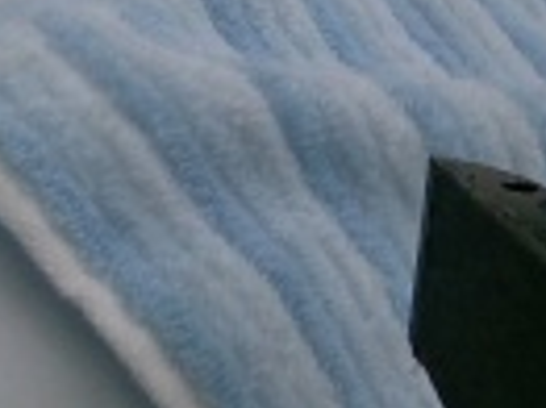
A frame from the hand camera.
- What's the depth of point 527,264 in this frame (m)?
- 0.087m
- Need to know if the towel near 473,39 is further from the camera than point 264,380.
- yes
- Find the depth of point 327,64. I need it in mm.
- 171mm
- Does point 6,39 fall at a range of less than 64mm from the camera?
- no
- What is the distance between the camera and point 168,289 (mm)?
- 124mm
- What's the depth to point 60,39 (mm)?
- 153mm
